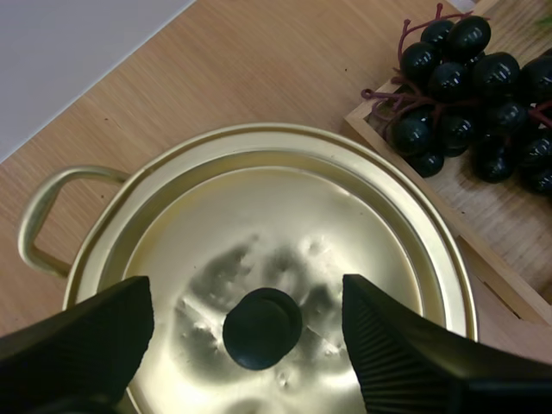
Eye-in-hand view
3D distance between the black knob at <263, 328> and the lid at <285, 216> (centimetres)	5.1
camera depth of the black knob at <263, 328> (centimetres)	11.3
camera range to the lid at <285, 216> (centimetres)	14.8
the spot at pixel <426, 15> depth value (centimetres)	23.7
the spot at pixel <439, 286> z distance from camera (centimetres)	13.9
